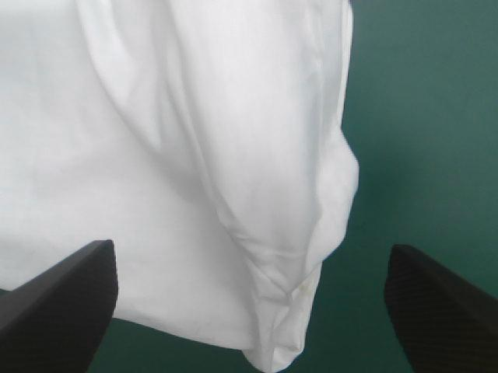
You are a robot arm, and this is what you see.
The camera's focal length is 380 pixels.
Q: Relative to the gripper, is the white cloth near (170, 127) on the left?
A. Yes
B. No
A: A.
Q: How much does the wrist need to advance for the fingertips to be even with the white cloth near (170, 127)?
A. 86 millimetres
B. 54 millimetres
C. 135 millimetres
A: B.
